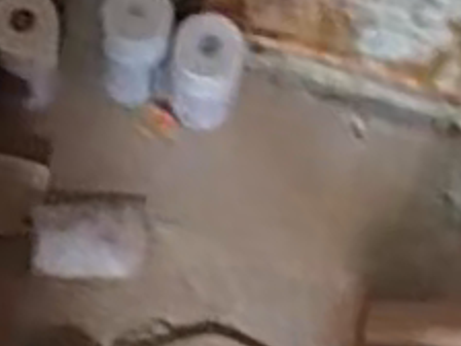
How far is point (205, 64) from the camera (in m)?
1.16
